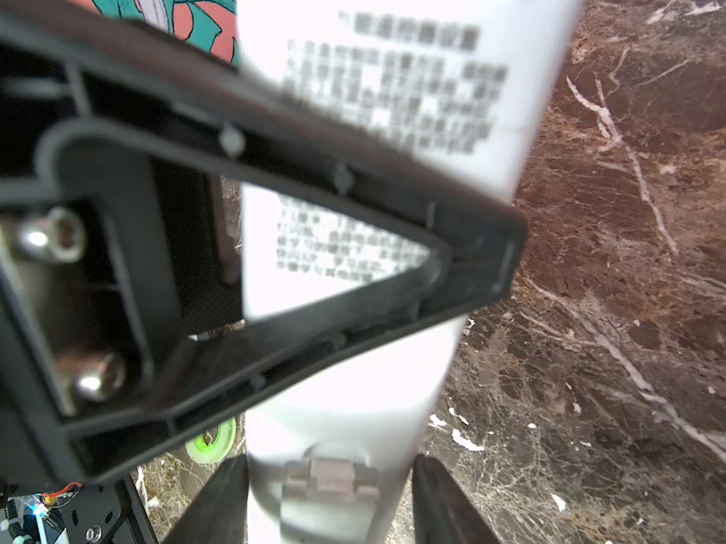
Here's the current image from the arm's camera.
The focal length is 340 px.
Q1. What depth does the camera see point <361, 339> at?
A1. roughly 6.1 cm

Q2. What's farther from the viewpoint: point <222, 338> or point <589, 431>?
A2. point <589, 431>

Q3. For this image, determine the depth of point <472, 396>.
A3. roughly 25.3 cm

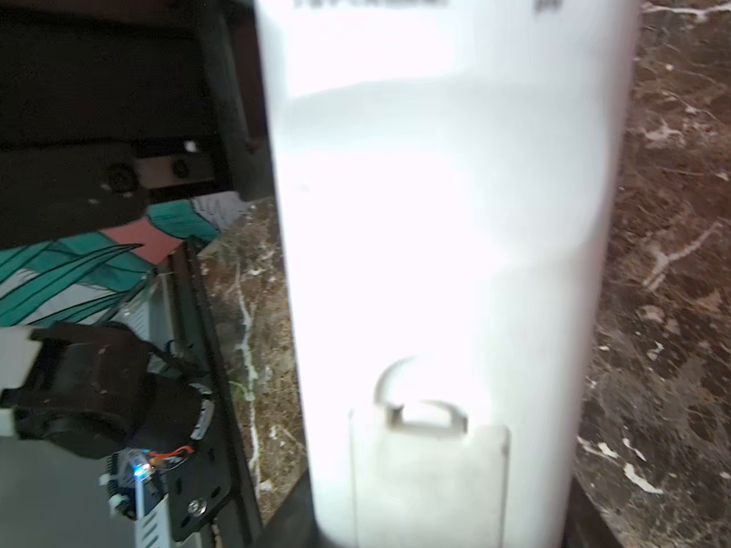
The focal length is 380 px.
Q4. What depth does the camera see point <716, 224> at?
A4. roughly 23.8 cm

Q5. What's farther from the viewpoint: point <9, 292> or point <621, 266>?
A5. point <9, 292>

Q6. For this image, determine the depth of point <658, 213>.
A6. roughly 26.6 cm

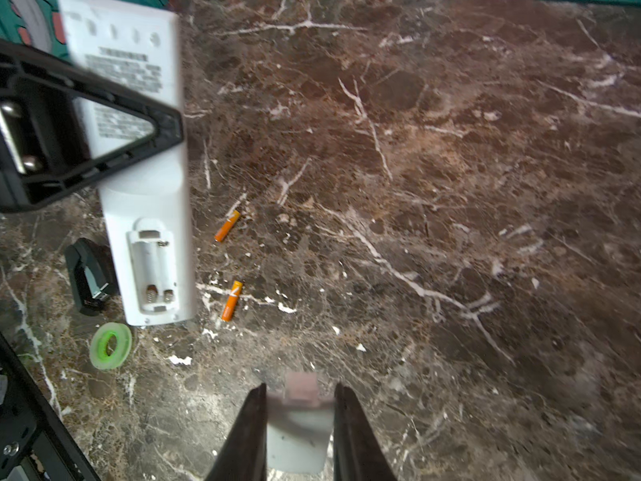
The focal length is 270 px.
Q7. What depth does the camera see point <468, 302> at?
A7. roughly 26.1 cm

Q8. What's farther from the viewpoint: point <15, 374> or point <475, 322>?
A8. point <15, 374>

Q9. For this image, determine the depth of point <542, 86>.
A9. roughly 32.4 cm

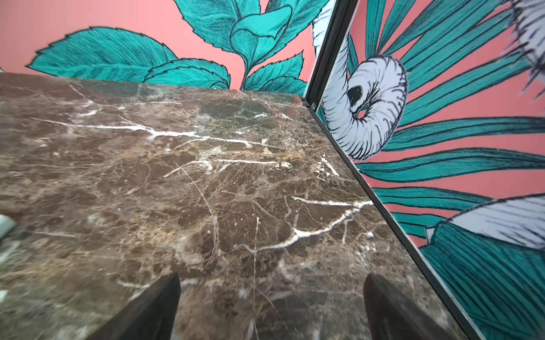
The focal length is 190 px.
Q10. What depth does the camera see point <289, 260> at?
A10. roughly 19.0 cm

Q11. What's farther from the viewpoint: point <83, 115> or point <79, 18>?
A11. point <79, 18>

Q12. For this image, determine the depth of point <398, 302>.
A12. roughly 7.1 cm

